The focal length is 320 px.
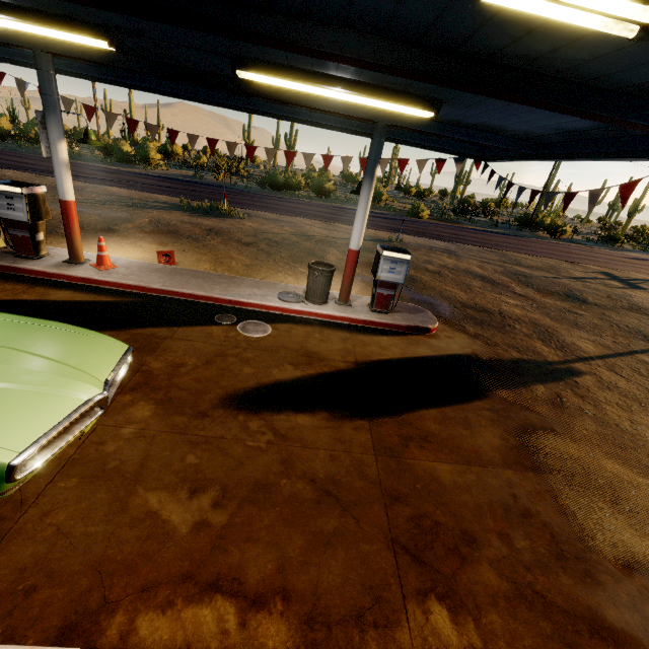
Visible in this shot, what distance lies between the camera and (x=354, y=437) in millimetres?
4383

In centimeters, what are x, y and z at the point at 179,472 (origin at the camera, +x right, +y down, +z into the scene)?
(-157, 160, 352)

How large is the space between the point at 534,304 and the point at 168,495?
39.6 ft

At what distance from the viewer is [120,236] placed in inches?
395

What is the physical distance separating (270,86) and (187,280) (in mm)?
4373

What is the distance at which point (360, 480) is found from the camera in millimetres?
3830

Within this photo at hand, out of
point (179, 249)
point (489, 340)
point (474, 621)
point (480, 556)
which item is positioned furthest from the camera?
point (179, 249)

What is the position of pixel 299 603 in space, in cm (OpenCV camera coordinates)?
(-20, 227, 264)

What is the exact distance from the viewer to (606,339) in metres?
9.40

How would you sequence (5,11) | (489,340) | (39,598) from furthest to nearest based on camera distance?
(489,340), (5,11), (39,598)

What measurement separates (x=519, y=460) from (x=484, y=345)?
12.4ft

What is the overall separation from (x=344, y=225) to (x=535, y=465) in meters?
15.1

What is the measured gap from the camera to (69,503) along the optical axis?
3014 millimetres

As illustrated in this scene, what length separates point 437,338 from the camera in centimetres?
771

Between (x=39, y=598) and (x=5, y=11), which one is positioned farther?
(x=5, y=11)

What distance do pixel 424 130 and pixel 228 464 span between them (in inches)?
267

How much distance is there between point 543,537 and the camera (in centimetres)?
354

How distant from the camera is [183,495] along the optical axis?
10.9ft

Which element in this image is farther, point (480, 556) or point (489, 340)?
point (489, 340)

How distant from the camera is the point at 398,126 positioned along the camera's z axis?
21.1ft

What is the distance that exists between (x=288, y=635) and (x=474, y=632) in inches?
60.3

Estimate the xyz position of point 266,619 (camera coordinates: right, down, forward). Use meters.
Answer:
(-0.45, 2.28, 2.52)
